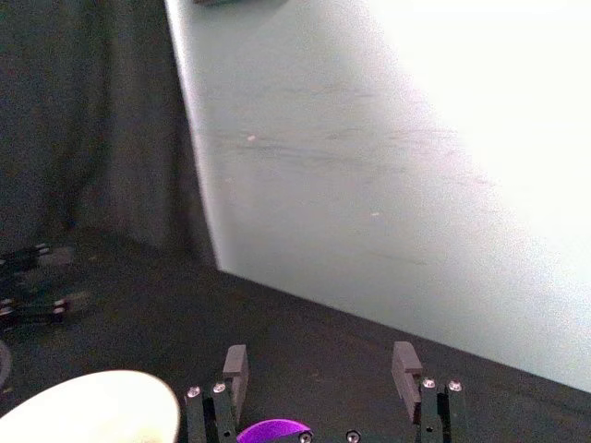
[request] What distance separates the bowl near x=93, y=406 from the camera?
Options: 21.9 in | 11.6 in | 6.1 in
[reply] 11.6 in
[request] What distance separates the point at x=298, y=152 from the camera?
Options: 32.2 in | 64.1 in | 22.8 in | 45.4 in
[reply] 32.2 in
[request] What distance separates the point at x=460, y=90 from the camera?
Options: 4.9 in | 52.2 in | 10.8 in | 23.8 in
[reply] 23.8 in
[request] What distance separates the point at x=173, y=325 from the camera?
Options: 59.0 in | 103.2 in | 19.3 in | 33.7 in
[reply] 19.3 in
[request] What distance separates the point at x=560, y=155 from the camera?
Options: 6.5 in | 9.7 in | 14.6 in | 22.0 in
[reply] 22.0 in
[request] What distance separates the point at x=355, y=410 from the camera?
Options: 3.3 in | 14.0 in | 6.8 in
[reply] 14.0 in
